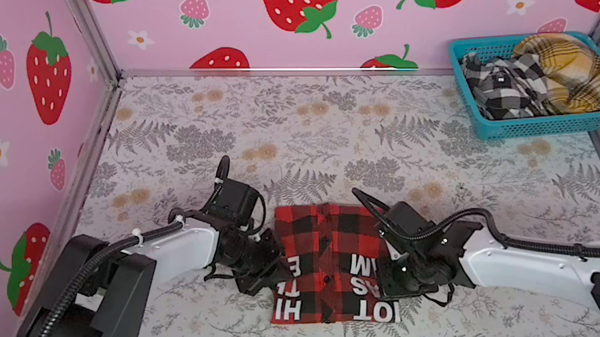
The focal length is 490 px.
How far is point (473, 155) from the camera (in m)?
1.080
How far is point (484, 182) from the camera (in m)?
1.034
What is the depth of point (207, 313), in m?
0.865
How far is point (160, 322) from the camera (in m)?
0.854
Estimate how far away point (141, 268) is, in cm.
47.1
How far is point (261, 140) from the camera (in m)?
1.106
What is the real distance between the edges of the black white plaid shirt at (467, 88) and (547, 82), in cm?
20.1
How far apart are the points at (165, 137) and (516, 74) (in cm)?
81.2
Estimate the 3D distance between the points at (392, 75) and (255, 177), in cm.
44.5
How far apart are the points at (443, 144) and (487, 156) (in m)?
0.098
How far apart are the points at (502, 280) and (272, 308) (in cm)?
41.5
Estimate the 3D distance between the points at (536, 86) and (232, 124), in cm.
69.6
